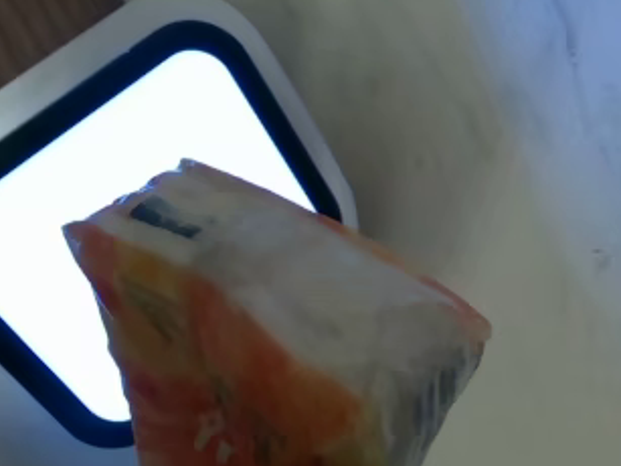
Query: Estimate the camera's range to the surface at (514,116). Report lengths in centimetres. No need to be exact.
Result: 19
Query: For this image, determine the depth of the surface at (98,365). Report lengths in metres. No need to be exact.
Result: 0.14
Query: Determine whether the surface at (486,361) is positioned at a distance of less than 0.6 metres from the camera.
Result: Yes.
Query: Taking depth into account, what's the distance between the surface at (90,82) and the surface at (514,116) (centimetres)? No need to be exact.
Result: 11
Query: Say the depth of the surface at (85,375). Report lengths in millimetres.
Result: 143
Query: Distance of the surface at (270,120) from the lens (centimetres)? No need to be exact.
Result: 16
